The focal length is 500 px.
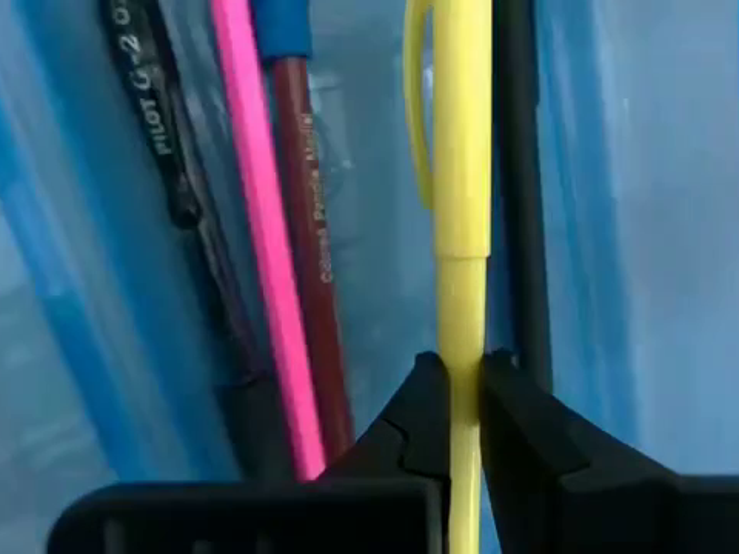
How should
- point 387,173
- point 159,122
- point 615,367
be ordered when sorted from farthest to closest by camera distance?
point 615,367 → point 387,173 → point 159,122

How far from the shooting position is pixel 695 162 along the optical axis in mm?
150

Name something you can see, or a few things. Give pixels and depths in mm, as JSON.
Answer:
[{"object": "thin yellow pen", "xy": [462, 202], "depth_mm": 86}]

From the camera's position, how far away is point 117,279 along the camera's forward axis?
9.4 cm

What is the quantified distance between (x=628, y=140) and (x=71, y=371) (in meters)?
0.147

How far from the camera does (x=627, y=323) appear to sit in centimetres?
14.8

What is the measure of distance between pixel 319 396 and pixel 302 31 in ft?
0.229

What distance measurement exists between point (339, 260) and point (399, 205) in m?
0.019

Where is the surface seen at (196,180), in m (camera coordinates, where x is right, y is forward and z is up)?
(-0.030, 0.091, 0.017)

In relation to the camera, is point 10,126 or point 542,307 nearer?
point 10,126

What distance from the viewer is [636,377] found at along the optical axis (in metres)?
0.153

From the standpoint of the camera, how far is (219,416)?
0.105 meters

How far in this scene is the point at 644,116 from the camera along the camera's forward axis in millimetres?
138

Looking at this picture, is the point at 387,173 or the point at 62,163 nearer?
the point at 62,163

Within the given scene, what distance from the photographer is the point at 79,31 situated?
3.40 inches

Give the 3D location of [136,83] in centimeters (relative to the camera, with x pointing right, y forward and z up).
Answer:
(-3.8, 8.5, 3.2)

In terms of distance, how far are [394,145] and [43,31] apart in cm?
6.5

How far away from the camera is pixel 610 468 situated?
58 millimetres
